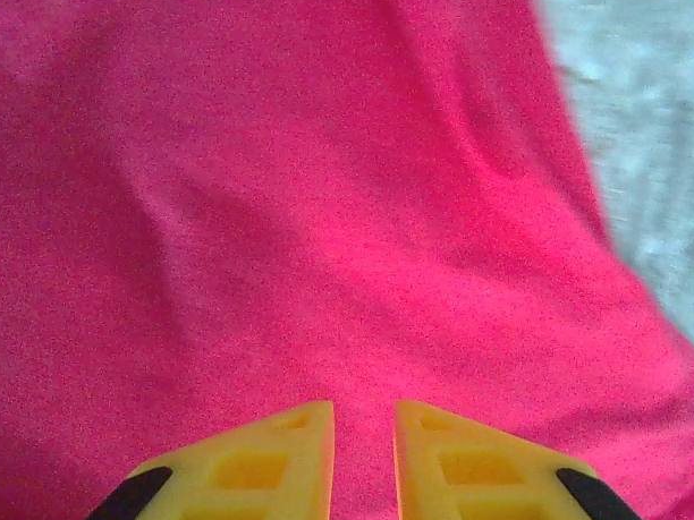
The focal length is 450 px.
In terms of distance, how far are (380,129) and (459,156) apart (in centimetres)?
2.7

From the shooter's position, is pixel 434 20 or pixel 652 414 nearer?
pixel 434 20

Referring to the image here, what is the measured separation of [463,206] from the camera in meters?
0.133

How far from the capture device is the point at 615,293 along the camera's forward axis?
0.179m

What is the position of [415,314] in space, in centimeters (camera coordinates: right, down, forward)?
(2.2, 1.7, 14.0)

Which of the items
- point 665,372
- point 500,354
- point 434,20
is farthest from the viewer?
point 665,372

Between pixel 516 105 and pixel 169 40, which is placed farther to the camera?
pixel 516 105

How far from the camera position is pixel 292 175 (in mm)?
108

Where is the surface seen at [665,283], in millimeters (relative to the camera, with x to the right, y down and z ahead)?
(146, 11, 198)

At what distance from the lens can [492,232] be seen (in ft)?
0.465

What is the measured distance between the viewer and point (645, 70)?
0.147 meters

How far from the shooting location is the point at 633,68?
5.66 inches

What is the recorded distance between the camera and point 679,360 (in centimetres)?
22.2

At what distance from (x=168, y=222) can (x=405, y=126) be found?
0.208 ft

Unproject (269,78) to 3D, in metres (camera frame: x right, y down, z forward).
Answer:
(-0.017, -0.040, 0.098)

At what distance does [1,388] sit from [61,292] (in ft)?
0.082

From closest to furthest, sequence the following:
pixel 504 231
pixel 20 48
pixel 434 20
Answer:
1. pixel 20 48
2. pixel 434 20
3. pixel 504 231

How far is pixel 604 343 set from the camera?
188 mm

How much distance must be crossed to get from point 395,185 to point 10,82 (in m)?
0.085

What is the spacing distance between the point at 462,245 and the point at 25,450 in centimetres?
12.5

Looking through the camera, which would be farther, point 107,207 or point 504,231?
point 504,231

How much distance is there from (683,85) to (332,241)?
0.474 feet

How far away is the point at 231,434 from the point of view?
0.074m
